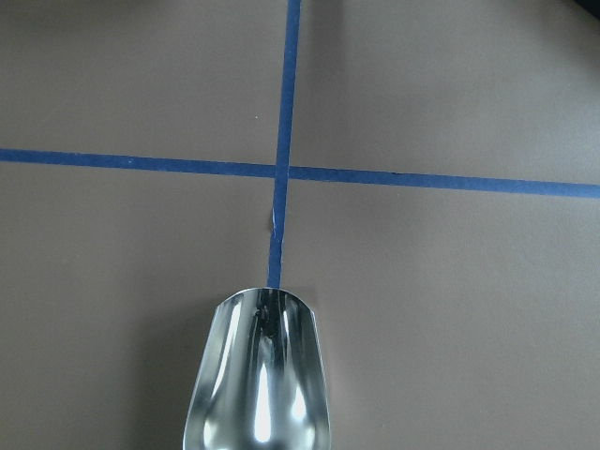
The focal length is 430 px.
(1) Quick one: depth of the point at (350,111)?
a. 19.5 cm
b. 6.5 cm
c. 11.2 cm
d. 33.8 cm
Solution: d
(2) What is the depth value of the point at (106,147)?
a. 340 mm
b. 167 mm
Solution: a
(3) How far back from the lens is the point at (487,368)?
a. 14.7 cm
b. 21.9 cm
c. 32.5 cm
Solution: c
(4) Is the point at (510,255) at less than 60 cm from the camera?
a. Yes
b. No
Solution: a
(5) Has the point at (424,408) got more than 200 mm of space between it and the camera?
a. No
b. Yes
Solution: b
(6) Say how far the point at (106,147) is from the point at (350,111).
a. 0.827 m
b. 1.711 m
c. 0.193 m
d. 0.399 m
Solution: c
